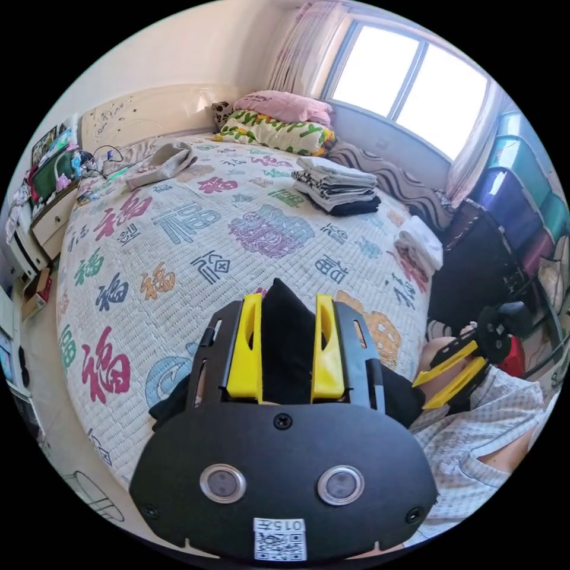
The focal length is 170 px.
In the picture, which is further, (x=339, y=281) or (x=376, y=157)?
(x=376, y=157)

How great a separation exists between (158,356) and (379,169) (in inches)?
57.98

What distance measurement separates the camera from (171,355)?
19.2cm

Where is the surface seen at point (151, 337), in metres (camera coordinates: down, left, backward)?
(0.071, 0.205, -0.194)

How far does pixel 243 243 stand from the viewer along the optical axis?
326mm

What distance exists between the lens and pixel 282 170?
62.2 centimetres

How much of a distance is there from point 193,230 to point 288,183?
40.3 centimetres

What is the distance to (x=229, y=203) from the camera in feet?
1.32

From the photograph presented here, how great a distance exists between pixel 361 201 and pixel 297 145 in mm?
815

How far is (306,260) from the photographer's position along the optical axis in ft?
1.12

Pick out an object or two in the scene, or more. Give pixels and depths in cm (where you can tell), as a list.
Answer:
- black t-shirt [288,350]
- bedspread [178,249]: 28.1 cm
- window [409,89]

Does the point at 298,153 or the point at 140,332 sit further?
the point at 298,153

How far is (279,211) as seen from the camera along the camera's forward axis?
422 mm

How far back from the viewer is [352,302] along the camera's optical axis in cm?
31.6

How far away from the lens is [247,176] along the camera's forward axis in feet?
1.71

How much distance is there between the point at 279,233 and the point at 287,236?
18 millimetres

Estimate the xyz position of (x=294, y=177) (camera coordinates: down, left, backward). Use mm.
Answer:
(-398, -26, -508)

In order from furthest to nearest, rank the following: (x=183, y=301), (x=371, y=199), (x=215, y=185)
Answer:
(x=371, y=199)
(x=215, y=185)
(x=183, y=301)
